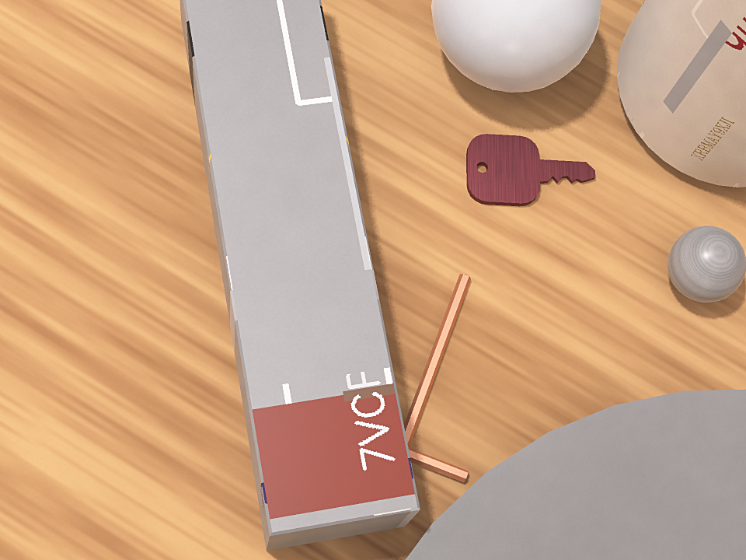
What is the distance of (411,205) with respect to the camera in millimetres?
456

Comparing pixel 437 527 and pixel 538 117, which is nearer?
pixel 437 527

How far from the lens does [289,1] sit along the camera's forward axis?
1.418 feet

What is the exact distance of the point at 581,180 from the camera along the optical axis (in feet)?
1.517

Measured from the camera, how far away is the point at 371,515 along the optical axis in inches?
15.12

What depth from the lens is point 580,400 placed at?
1.445 ft

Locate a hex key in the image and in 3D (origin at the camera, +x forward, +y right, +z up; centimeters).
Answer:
(428, 383), at (43.3, 1.8, -3.4)

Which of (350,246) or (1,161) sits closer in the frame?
(350,246)

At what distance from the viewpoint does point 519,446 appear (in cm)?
43.4

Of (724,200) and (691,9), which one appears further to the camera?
(724,200)

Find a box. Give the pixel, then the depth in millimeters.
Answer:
[297, 274], 404 millimeters

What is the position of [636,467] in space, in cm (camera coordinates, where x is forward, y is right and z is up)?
(42.1, 8.3, -5.9)

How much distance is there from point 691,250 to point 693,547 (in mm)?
95

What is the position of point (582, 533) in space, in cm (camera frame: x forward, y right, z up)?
(41.6, 6.5, -7.9)

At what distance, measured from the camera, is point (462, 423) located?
43.4 centimetres

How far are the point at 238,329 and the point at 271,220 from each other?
3.6cm

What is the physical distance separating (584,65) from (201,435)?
18.9 cm

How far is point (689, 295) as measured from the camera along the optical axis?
1.454 ft

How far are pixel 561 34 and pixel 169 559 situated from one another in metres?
0.206
